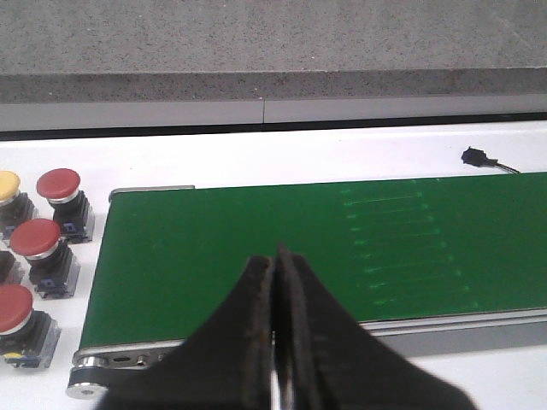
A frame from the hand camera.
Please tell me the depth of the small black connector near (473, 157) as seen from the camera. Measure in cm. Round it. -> approx. 55 cm
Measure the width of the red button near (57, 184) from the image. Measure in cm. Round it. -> approx. 4 cm
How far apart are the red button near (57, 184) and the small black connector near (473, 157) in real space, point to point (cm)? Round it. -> approx. 49 cm
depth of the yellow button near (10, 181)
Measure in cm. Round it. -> approx. 40 cm
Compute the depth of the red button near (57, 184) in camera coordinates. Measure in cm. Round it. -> approx. 40 cm
